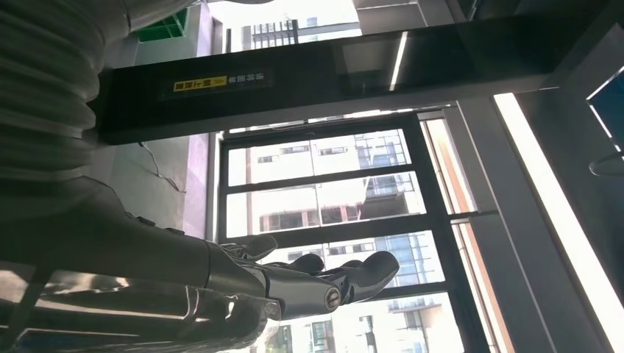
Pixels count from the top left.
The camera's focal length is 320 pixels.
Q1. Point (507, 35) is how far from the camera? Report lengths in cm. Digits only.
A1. 50.9

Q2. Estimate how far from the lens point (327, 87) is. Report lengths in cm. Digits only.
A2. 49.4

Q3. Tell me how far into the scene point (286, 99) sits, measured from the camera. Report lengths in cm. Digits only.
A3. 48.8

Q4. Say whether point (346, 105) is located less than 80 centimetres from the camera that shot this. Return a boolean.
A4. true

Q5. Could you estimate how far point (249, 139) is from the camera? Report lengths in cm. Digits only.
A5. 331.8

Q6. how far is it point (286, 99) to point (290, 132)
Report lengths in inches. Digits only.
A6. 113.4

